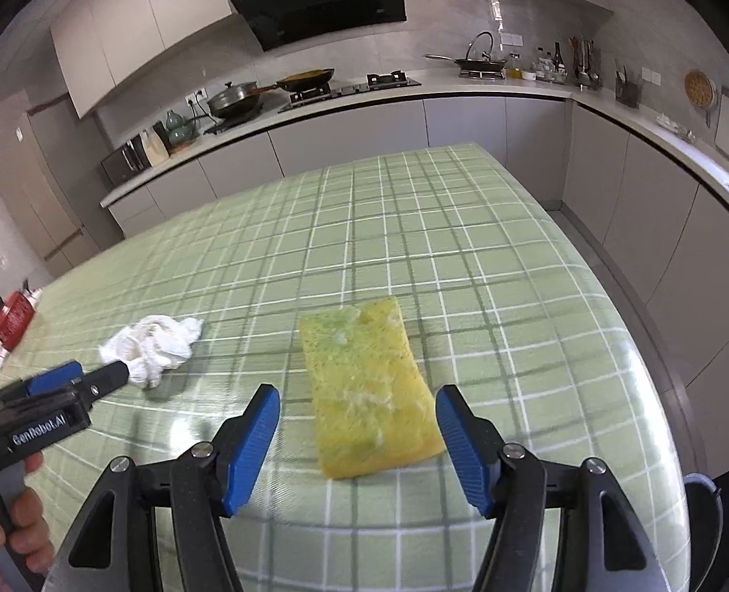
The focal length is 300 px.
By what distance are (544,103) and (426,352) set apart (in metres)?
1.684

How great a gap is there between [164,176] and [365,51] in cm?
141.7

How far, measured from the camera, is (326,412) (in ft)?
0.470

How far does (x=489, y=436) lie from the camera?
78 millimetres

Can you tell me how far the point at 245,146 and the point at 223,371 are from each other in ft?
4.905

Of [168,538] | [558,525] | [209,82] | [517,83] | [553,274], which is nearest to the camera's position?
[558,525]

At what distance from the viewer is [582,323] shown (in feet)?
0.557

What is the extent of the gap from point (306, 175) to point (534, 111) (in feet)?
4.836

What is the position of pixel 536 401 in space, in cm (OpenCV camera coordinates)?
(9.9, 5.9, 14.5)

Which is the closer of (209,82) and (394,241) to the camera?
(394,241)

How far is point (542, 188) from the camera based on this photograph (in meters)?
1.521

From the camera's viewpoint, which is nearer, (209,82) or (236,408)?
(236,408)

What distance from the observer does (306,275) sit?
0.845 ft

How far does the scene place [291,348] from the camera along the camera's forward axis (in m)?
0.205

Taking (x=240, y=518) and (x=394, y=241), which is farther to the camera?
(x=394, y=241)

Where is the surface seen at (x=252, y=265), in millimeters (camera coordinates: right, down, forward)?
(-111, -31, 286)

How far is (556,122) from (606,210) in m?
0.544

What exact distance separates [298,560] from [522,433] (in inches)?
5.38

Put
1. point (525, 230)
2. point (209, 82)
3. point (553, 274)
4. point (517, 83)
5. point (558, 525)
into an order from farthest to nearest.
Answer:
point (209, 82)
point (517, 83)
point (525, 230)
point (553, 274)
point (558, 525)

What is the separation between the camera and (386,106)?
122.8 centimetres

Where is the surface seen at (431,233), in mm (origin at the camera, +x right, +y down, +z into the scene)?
(61, -57, 266)

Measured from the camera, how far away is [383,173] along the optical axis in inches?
14.59

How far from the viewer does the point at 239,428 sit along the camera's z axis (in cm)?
8.1
